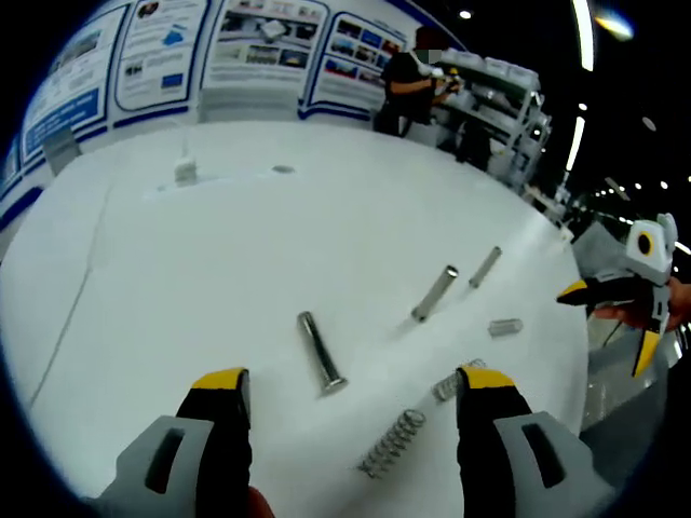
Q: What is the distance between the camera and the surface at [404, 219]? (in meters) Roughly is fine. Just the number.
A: 0.34
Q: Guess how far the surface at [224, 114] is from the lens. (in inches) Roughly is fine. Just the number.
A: 25
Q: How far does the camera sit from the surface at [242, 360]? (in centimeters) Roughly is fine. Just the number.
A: 13
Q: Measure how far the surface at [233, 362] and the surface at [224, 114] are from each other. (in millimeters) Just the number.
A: 920
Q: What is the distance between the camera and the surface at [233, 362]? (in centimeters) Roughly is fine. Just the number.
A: 13
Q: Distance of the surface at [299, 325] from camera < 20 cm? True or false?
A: true
